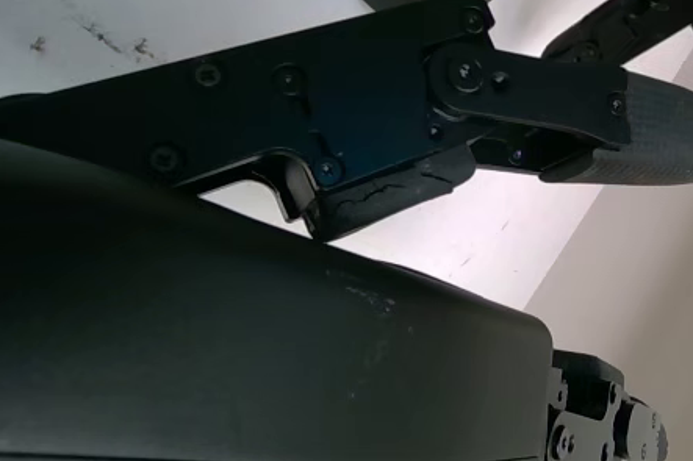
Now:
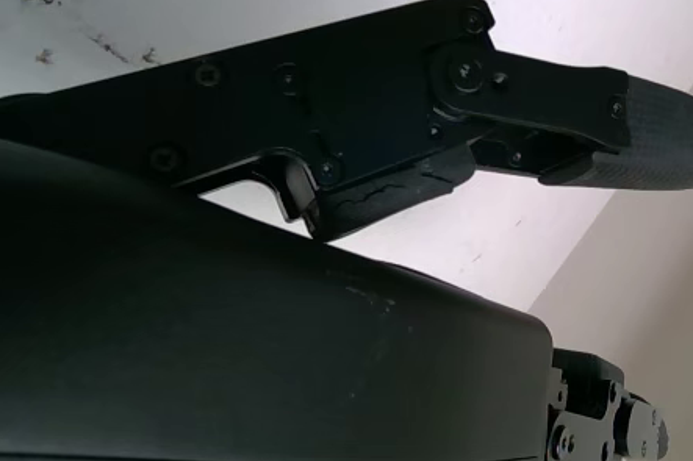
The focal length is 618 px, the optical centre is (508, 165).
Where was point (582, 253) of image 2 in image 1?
[568, 260]
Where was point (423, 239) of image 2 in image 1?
[411, 242]
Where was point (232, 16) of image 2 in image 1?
[221, 8]
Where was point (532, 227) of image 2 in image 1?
[518, 232]
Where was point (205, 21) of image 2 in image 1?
[195, 12]
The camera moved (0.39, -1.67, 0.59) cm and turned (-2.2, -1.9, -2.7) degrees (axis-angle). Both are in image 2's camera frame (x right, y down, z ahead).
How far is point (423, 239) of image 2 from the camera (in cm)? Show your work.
In image 1: (411, 242)
Lens distortion: small
Corrected for the turn = (411, 242) rotated by (2.2, 1.9, 2.7) degrees = (429, 214)
Parallax in y = 214 - 239 = -25 px
Pixels from centre = 214 - 165 = 49 px
Depth = (focal length * move down - pixels from centre * move ahead) / parallax = (618 * (-1.67) - 49 * 0.59) / (-25) = (-1032.06 - 28.91) / (-25) = -1060.97 / (-25) = 42.4 cm
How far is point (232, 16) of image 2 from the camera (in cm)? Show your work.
In image 1: (221, 8)
Lens distortion: small
Corrected for the turn = (221, 8) rotated by (2.2, 1.9, 2.7) degrees = (251, -28)
Parallax in y = -28 - 16 = -44 px
Pixels from centre = -28 - 165 = -193 px
Depth = (focal length * move down - pixels from centre * move ahead) / parallax = (618 * (-1.67) - (-193) * 0.59) / (-44) = (-1032.06 - (-113.87)) / (-44) = -918.19 / (-44) = 20.9 cm
